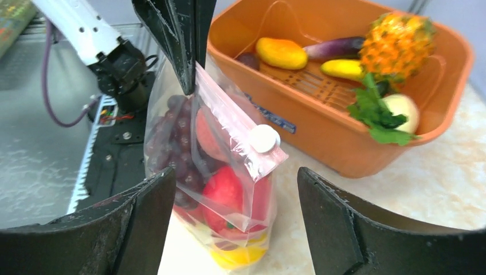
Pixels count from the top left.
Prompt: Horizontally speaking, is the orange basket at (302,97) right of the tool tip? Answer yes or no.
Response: Yes

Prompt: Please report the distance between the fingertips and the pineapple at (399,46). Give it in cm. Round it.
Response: Approx. 35 centimeters

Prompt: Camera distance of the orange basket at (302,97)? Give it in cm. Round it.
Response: Approx. 33 centimeters

